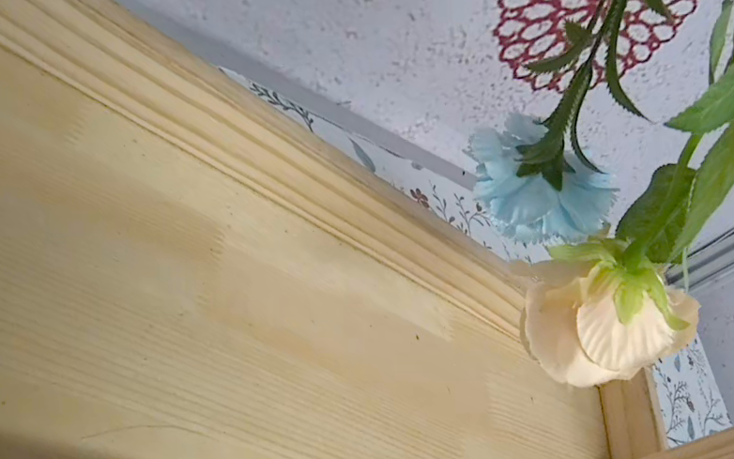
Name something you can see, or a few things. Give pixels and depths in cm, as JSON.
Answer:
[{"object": "light blue carnation", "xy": [544, 191], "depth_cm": 27.0}]

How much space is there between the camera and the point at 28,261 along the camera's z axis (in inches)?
11.16

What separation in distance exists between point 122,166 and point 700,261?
0.77 meters

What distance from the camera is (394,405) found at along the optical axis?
0.37 meters

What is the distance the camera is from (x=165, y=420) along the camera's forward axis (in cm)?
28.1

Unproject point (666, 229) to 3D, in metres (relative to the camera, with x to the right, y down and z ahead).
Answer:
(0.106, 0.000, 0.214)

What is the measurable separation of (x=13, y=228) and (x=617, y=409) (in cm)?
44.8

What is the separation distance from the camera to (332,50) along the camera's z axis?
1.628 feet

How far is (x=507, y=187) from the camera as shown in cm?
27.7

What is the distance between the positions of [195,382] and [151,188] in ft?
0.33

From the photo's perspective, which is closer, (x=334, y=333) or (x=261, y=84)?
(x=334, y=333)

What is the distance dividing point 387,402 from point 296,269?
9.0 cm

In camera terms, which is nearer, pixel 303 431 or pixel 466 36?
pixel 303 431

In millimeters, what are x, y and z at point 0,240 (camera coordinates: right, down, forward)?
(-148, 7, 281)

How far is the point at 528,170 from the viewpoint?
27.3 cm

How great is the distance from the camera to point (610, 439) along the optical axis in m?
0.50

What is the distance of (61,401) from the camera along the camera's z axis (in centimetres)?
26.0
